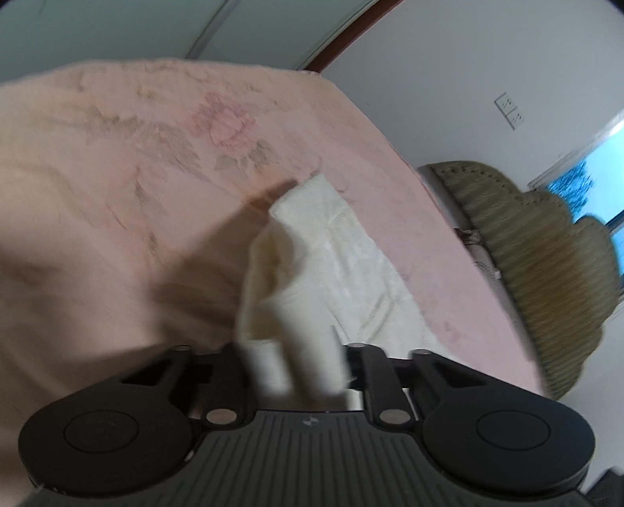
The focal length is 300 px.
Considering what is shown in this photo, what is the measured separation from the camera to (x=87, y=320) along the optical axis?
3.76 inches

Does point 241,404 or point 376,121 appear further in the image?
point 376,121

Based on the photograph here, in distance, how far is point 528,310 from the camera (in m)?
1.49

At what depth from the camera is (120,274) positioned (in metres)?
0.12

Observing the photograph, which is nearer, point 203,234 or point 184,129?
point 203,234

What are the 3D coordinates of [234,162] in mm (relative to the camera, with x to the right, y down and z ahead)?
(-59, -70, 216)

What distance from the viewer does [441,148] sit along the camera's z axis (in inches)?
54.71

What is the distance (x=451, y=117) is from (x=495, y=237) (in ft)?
2.29

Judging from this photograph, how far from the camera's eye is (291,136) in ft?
1.03

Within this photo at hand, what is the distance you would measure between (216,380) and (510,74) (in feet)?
5.71

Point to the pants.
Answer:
(297, 297)

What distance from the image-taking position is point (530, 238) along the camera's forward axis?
1.35 meters

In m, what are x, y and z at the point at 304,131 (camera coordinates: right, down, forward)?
(-0.010, -0.151, 0.348)

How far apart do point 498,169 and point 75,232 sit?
1.68m

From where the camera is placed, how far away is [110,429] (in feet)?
0.15

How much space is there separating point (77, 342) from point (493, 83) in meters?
1.73

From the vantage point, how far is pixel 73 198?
108mm

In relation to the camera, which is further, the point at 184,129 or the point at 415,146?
the point at 415,146
